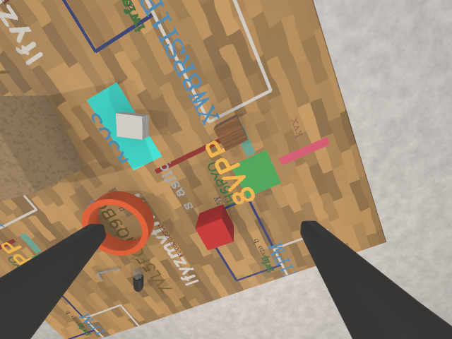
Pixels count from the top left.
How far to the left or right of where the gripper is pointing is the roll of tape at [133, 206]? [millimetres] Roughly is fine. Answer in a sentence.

The off-center distance of the roll of tape from the gripper centerline is 114 mm left.

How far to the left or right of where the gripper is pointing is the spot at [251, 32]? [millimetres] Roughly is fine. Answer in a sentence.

The off-center distance of the spot at [251, 32] from the gripper centerline is 40 mm right.

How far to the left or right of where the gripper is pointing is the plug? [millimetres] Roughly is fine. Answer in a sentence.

The off-center distance of the plug from the gripper centerline is 131 mm left.

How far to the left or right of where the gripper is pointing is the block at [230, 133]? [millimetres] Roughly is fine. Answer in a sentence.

The off-center distance of the block at [230, 133] from the gripper centerline is 16 mm right.

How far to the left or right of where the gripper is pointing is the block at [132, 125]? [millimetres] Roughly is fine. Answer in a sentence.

The off-center distance of the block at [132, 125] from the gripper centerline is 100 mm left.

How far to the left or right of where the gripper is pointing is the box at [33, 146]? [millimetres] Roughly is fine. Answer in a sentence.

The off-center distance of the box at [33, 146] from the gripper centerline is 196 mm left.

